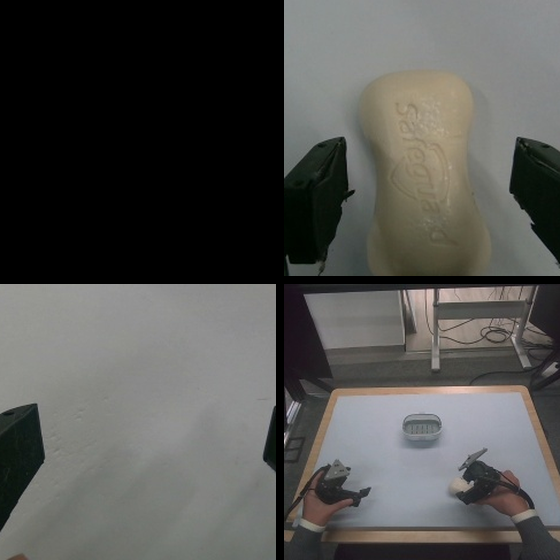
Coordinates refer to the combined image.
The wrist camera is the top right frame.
Prompt: How much further from the lens than pixel column 435, row 234 is pixel column 506, row 244, in m? Return JSON.
Response: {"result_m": 0.033}

Prompt: How much further from the lens than the soap bar seen at column 425, row 177 is pixel column 500, row 162, in m? Return JSON.
Response: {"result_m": 0.035}

Prompt: Give an estimate of the distance between the soap bar seen at column 425, row 177 and pixel column 452, row 17. Report lengths in m. Return JSON.
Response: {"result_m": 0.094}

Prompt: what is distance of pixel column 452, row 17 to the camera
Report lengths in m. Return JSON.
Response: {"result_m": 0.146}

Prompt: Estimate depth: pixel column 325, row 29. Report lengths in m. Return JSON.
Response: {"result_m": 0.142}

Prompt: What distance separates pixel column 413, row 58 from the camera, in m? Return JSON.
Response: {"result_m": 0.142}

Prompt: At what distance from the camera does pixel column 286, row 163 appear, in m? Return JSON.
Response: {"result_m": 0.131}

